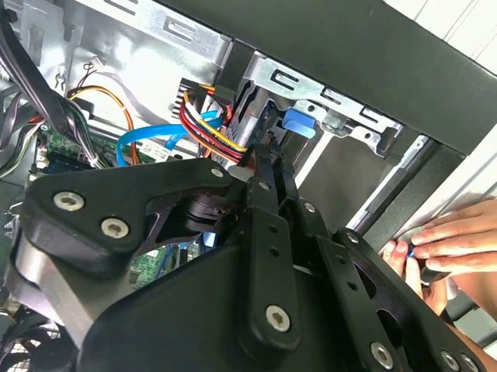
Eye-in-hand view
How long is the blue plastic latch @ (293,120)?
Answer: 0.7 in
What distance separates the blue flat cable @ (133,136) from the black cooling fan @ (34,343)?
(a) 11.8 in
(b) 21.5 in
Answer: (a)
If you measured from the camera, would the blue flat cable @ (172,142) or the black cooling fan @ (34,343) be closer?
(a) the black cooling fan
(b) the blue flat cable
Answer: (b)
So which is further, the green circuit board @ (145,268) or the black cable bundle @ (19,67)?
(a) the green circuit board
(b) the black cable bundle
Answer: (a)
